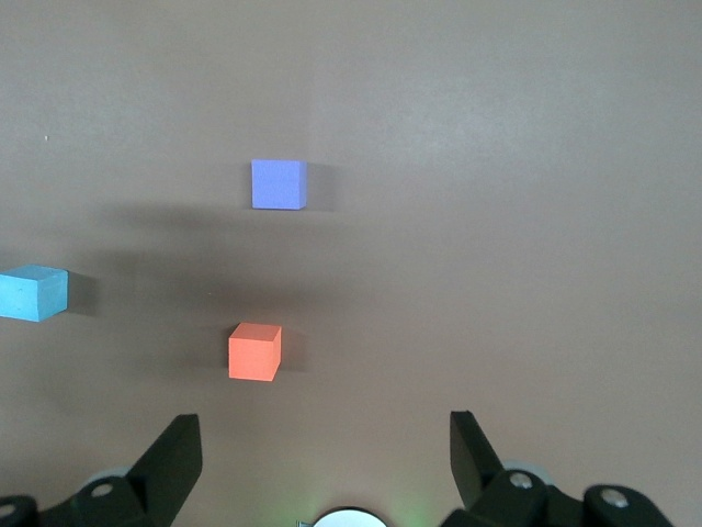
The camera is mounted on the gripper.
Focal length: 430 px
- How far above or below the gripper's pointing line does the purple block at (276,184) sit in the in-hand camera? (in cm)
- 11.6 cm up
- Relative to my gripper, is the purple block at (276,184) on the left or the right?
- left
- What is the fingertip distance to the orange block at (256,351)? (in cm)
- ~44.2 cm
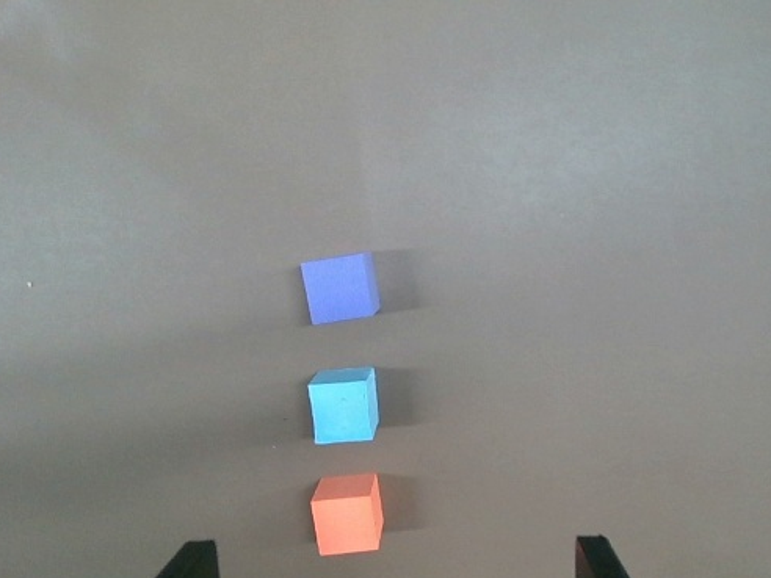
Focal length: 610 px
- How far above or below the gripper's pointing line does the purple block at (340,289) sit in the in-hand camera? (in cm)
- 4.7 cm up
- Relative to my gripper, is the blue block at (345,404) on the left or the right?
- left
